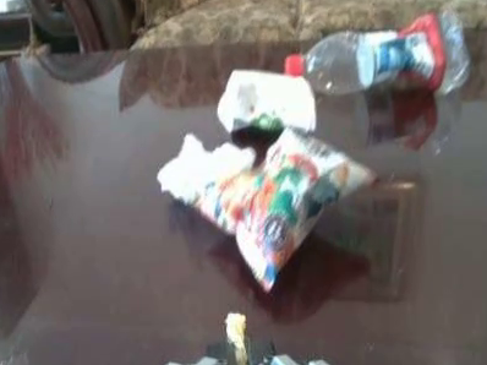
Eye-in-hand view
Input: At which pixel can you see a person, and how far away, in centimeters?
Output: I can't see the person here.
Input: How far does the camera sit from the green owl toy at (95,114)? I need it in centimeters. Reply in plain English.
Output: There isn't a green owl toy in this view.
